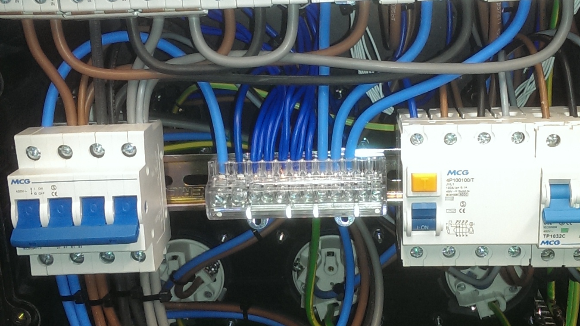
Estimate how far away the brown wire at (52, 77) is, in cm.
48.0
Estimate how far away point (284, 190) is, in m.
0.489
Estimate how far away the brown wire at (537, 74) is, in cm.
49.0
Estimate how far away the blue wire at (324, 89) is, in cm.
47.7
